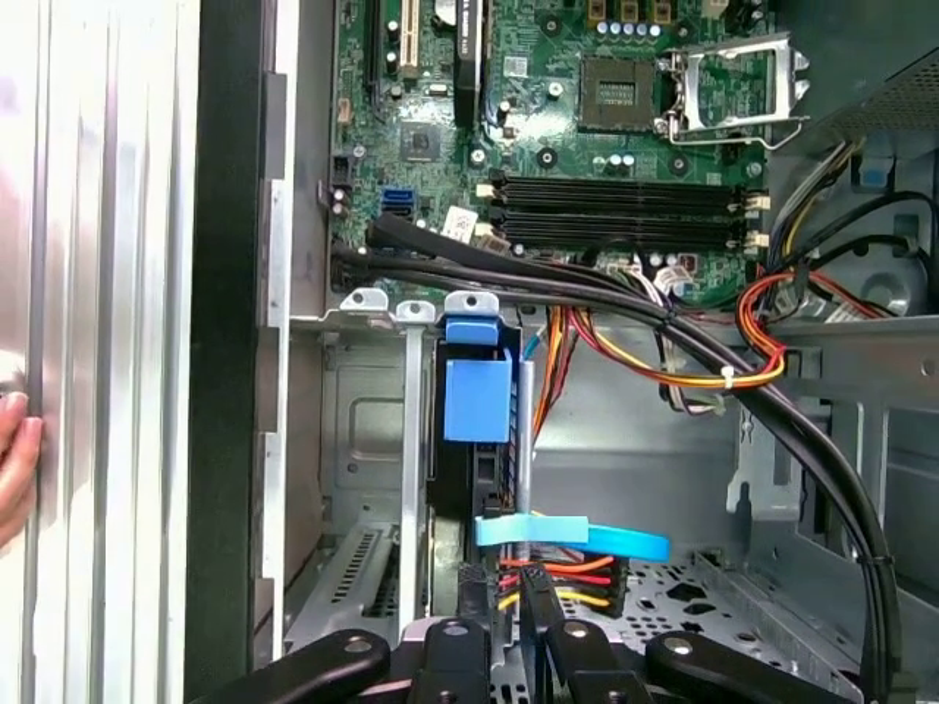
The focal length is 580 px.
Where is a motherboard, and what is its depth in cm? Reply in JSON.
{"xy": [501, 123], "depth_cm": 32.4}
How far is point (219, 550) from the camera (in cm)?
16.8
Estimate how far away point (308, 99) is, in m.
0.276
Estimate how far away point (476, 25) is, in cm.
25.5
